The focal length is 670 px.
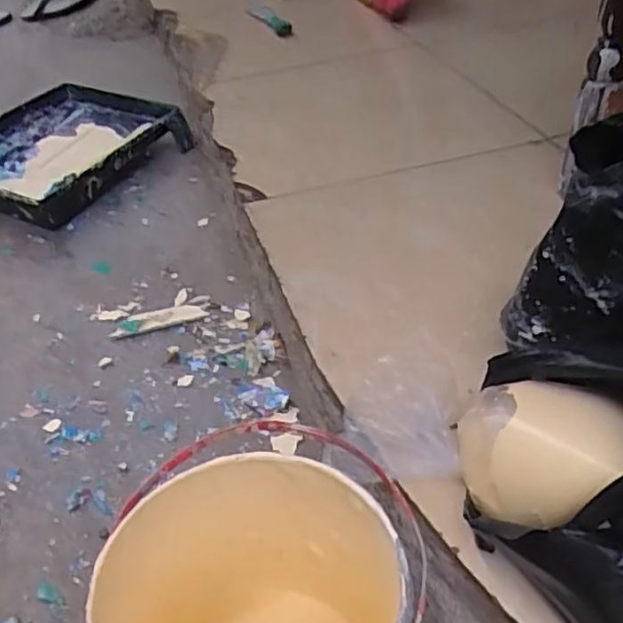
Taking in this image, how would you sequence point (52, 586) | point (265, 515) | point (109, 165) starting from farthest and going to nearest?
point (109, 165) → point (52, 586) → point (265, 515)

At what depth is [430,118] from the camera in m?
1.03

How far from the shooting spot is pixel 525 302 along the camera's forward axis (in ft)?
1.60

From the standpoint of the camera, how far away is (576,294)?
1.522 ft

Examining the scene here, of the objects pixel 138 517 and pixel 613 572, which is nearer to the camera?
pixel 613 572

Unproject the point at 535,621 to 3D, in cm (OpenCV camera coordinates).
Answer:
(13.1, 18.3, 39.3)

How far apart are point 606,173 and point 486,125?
575 millimetres

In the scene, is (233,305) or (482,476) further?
(233,305)

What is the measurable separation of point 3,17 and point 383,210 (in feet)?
4.67

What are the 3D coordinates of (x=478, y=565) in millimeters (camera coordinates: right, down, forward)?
(106, 163, 426)

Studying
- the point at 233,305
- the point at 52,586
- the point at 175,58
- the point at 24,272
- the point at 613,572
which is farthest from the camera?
the point at 175,58

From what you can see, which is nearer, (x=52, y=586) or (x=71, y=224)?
(x=52, y=586)

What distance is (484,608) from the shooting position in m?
0.46

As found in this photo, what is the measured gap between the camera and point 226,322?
0.84 meters

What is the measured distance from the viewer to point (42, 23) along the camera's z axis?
1714 mm

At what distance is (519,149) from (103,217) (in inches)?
24.73

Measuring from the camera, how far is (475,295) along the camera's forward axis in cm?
64.6

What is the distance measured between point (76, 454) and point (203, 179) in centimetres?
58.9

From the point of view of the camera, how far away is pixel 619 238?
0.42 meters

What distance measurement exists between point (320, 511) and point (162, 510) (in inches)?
4.25

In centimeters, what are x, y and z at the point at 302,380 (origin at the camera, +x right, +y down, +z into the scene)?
(-1.0, 7.6, 72.7)

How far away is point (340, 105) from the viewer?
3.356 ft

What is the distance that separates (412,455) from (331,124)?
65.9 centimetres
